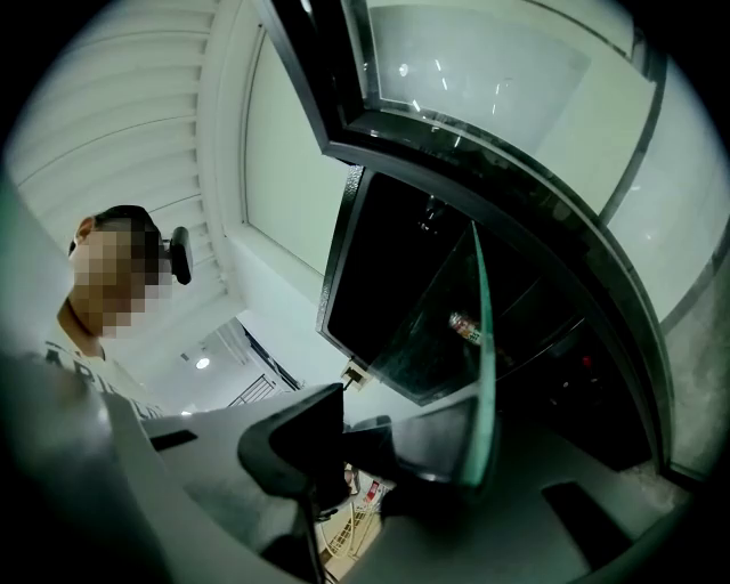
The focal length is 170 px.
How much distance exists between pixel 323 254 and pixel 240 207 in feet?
3.764

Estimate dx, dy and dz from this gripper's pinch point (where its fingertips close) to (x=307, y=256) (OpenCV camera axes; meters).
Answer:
(-0.414, -0.331, 1.059)

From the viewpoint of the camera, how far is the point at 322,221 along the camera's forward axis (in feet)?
3.131

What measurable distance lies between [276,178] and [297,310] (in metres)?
0.944

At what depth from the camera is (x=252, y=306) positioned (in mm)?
1795

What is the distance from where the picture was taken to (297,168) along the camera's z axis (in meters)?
0.851

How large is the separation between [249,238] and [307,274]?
719mm

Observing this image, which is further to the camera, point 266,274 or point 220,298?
point 220,298

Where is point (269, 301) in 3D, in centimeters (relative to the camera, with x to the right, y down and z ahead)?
(-85.5, 5.6, 139.9)

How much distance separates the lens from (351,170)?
17.3 centimetres

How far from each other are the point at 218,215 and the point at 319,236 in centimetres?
121.8

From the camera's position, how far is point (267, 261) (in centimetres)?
115.4

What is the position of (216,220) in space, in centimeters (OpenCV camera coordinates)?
(-145.5, -72.1, 127.1)

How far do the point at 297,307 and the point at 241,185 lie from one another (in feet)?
4.175

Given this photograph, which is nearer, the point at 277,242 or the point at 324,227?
the point at 324,227

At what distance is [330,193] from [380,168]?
0.869 m

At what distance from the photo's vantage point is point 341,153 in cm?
11.7

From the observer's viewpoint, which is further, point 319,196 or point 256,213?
point 256,213

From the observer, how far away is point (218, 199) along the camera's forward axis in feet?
3.773

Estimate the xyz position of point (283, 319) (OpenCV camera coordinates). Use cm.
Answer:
(-72.5, 21.3, 140.3)

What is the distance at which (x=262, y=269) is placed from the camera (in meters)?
1.196

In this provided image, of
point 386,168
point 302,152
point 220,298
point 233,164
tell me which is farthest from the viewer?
point 220,298

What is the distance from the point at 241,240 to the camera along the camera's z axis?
1271mm

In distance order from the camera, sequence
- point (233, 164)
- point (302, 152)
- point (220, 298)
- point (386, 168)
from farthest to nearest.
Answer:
point (220, 298)
point (233, 164)
point (302, 152)
point (386, 168)

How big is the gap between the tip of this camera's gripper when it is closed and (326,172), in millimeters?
982
